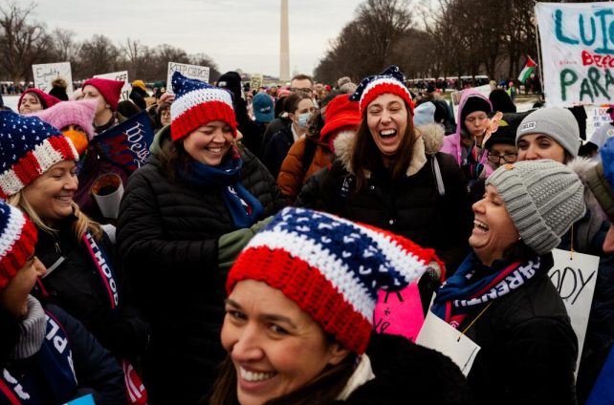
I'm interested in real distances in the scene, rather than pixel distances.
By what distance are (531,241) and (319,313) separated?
112 cm

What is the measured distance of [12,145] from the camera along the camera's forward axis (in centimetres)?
255

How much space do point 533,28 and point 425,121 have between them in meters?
41.1

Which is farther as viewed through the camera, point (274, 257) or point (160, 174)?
point (160, 174)

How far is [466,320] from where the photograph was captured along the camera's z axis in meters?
2.22

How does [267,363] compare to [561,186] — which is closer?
[267,363]

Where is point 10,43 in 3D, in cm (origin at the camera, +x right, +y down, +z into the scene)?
(-3386, -1822, 6407)

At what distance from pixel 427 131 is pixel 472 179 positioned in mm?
1579

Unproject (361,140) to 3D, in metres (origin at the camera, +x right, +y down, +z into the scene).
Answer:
(0.30, -0.35, 3.17)

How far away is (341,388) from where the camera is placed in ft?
4.80

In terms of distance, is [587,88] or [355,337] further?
[587,88]

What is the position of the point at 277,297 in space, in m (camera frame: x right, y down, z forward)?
(-0.07, 0.24, 1.43)

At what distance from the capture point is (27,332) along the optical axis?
1.83 m

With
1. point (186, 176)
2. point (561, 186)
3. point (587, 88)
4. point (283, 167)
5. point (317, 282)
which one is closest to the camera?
point (317, 282)

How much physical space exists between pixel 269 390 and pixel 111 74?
822 cm

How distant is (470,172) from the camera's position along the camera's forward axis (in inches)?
187

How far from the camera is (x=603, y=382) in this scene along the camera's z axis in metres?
1.55

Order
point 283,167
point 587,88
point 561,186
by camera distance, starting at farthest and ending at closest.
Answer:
point 587,88 > point 283,167 > point 561,186

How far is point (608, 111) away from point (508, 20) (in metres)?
43.9

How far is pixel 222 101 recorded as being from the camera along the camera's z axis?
9.78 ft

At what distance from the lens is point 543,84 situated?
6.21 m

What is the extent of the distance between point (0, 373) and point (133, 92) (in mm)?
8780

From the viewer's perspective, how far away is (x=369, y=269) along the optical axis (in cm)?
142
